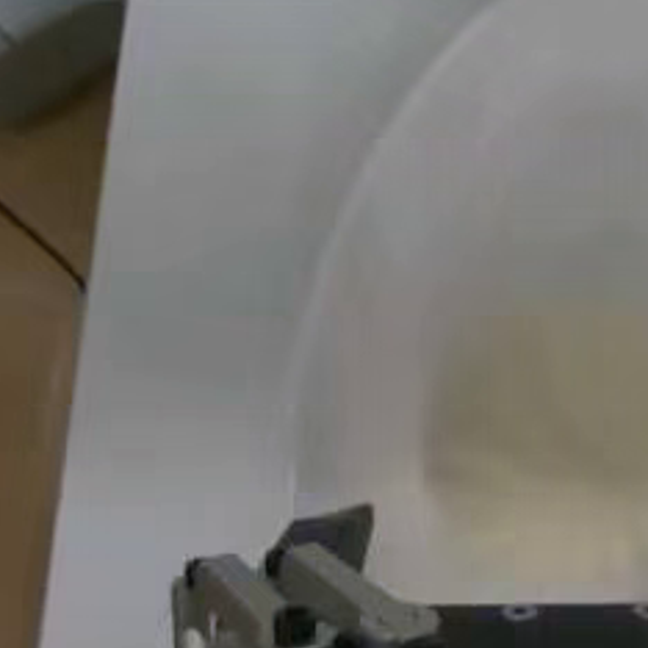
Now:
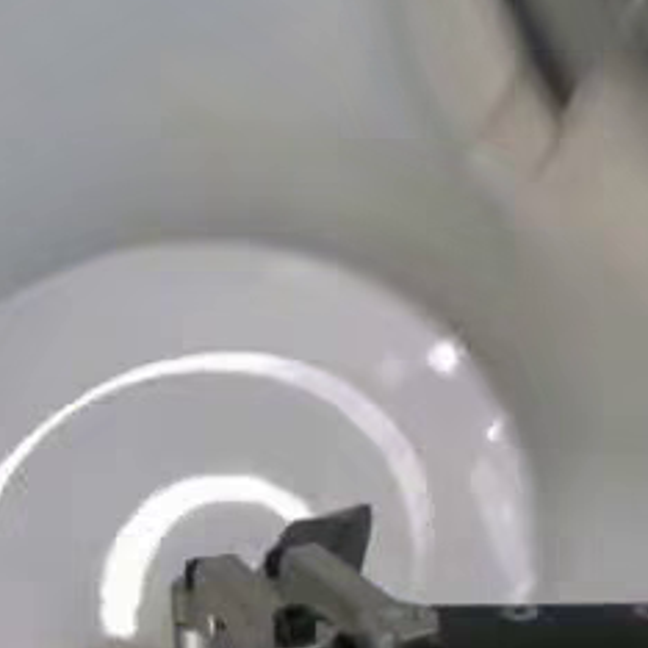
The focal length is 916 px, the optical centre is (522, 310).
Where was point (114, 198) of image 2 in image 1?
out of view
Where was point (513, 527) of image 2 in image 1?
out of view
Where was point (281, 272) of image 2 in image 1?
out of view
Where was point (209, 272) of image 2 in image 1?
out of view
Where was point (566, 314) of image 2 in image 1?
out of view
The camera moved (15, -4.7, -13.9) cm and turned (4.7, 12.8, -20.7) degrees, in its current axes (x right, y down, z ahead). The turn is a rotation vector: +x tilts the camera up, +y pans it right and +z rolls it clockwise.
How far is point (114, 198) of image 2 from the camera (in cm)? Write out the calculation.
Same point in image 1: out of view, so can't triangulate
Depth by eye ≈ 40.7 cm
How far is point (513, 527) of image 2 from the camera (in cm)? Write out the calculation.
Same point in image 1: out of view, so can't triangulate
Depth by eye ≈ 47.1 cm
